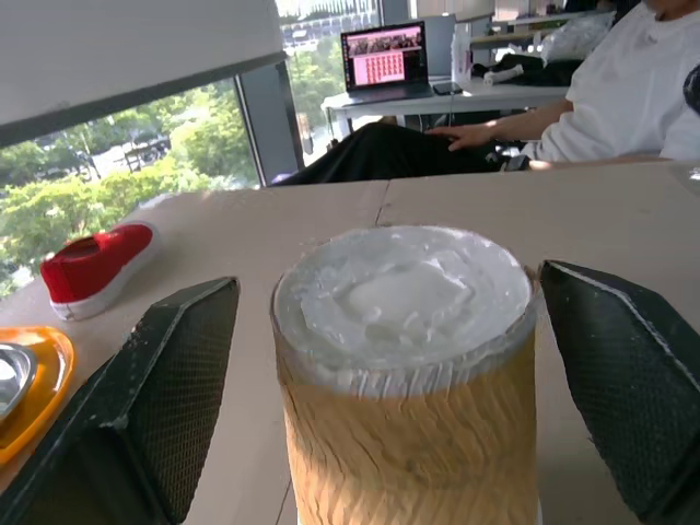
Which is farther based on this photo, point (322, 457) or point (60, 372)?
point (60, 372)

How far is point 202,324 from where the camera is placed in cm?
7.9

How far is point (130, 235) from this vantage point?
470 mm

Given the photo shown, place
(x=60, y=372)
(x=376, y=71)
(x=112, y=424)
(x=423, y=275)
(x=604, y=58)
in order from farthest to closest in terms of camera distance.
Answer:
(x=376, y=71)
(x=604, y=58)
(x=60, y=372)
(x=423, y=275)
(x=112, y=424)

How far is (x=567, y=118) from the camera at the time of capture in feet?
3.33

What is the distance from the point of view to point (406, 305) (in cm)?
8.7

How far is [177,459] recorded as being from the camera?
0.218 ft

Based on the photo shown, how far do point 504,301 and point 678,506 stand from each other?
40 mm

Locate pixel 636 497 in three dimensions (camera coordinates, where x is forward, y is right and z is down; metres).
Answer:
(0.066, 0.044, 0.036)

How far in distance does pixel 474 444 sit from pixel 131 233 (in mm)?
476

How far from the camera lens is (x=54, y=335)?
0.35 metres

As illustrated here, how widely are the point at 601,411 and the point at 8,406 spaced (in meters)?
0.34

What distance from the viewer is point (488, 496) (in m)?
0.09

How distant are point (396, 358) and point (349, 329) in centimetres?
1.3

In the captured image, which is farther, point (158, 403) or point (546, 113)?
point (546, 113)

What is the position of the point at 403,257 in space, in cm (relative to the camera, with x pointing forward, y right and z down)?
(10.3, 1.2, -0.2)

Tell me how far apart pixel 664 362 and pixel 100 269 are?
46.2cm

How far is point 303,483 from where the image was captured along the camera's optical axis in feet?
0.32

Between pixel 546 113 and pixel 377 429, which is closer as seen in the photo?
pixel 377 429

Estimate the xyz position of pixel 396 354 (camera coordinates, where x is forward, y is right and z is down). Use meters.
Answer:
(0.075, 0.008, 0.016)

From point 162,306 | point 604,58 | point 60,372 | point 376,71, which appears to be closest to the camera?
point 162,306

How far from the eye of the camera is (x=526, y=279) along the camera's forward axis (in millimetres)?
89

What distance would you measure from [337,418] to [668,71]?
1.05 m
